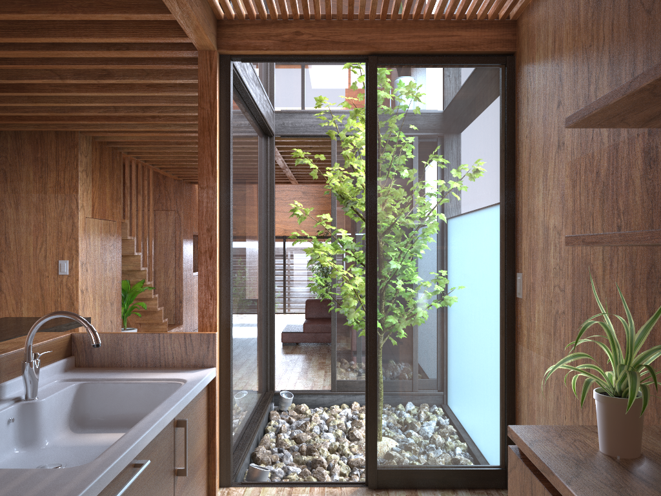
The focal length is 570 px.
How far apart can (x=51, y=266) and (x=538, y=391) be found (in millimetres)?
4243

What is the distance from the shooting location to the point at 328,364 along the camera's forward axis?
20.7 feet

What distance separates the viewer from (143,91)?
3.77m

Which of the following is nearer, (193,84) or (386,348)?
(386,348)

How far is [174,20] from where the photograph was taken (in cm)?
280

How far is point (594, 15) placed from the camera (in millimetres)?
2064

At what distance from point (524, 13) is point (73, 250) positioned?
162 inches

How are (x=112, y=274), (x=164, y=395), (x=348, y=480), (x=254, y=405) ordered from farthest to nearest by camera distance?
(x=112, y=274) > (x=254, y=405) > (x=348, y=480) > (x=164, y=395)

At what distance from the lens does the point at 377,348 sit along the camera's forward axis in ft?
9.88

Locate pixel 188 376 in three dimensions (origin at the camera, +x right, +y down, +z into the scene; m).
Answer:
(-0.54, 0.45, 2.05)

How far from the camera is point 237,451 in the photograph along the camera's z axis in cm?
353

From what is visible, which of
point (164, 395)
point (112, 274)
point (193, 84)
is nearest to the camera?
point (164, 395)

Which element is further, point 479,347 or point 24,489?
point 479,347

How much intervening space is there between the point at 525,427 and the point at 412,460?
158cm

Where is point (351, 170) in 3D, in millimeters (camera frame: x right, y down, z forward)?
(103, -715, 5090)

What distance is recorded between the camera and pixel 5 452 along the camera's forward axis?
5.39ft

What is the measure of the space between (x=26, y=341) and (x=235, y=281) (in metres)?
1.84

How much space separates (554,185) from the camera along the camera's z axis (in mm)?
2455

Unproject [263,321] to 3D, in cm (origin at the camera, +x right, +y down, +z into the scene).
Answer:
(-65, 60, 489)

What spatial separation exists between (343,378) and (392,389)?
2132 mm

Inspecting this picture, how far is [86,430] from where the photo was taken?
1.92 meters

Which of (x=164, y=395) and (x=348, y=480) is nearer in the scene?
(x=164, y=395)

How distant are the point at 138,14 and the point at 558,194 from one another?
1979mm
